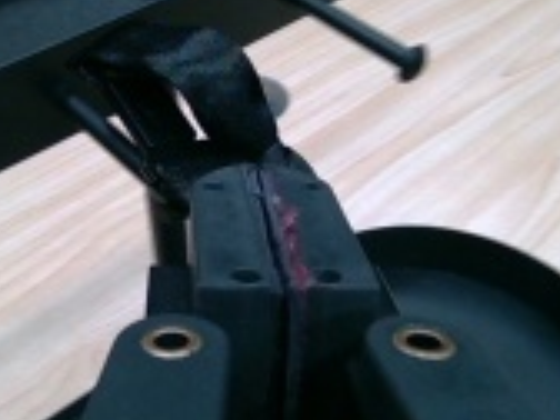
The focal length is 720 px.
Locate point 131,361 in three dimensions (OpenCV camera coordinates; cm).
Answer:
(-1.4, 1.4, 6.7)

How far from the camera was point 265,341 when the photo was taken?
3.22 inches

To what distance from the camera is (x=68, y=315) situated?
0.326 meters

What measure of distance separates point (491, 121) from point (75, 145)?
23.8cm

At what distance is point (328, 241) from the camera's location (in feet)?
0.297

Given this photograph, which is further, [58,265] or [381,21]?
[381,21]

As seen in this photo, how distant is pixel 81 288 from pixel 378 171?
168 millimetres

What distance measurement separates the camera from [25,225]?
1.184 ft

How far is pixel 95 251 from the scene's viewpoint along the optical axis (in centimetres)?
35.2

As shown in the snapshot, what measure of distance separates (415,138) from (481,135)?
0.037 m

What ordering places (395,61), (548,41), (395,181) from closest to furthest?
1. (395,61)
2. (395,181)
3. (548,41)

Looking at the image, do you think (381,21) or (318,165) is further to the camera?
(381,21)

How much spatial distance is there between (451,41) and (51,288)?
299 mm

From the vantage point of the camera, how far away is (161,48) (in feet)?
0.417

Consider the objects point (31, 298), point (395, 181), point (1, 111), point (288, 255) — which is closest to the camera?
point (288, 255)

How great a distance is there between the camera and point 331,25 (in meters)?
0.168

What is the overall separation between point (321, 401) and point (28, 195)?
1.064 ft

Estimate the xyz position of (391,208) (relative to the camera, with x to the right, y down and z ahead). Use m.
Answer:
(0.055, -0.001, 0.379)

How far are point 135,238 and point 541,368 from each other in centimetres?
19.1

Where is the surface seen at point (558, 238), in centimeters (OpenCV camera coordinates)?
(13.2, 1.3, 36.9)

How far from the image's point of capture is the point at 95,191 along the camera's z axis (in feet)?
1.243

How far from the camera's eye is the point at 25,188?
378mm

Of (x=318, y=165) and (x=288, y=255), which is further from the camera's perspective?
(x=318, y=165)
